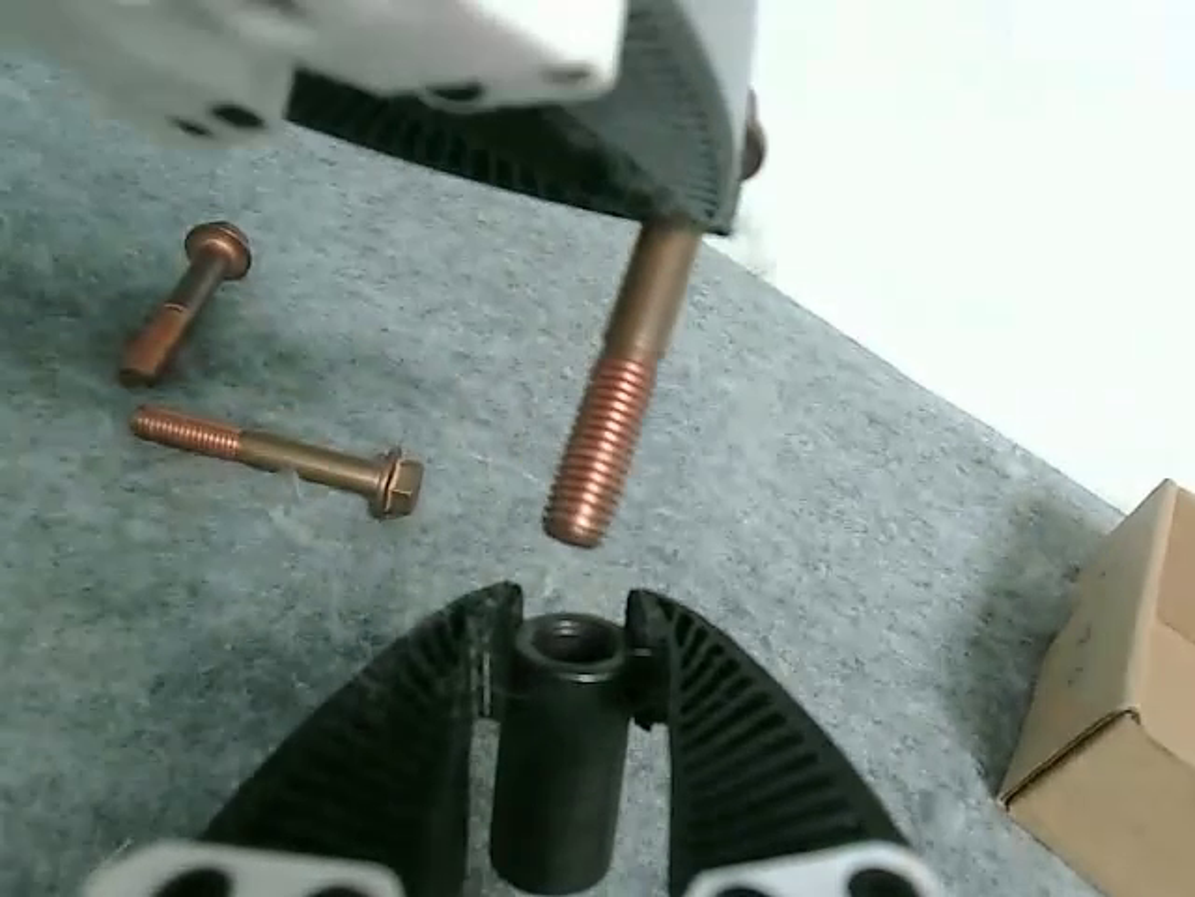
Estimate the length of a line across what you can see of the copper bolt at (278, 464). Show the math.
Real size: about 6.8 cm
Endpoints: (154, 442), (418, 489)
Size in the image = sqrt((418 - 154)^2 + (489 - 442)^2) = 268 px
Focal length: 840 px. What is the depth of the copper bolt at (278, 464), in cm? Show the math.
Depth = focal length * real size / size in the image = 840 * 6.8 / 268 = 21.3 cm
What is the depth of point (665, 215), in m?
0.119
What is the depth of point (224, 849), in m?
0.070
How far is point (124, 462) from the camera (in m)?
0.213
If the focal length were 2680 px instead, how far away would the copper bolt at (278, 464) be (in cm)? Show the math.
Depth = focal length * real size / size in the image = 2680 * 6.8 / 268 = 68.0 cm
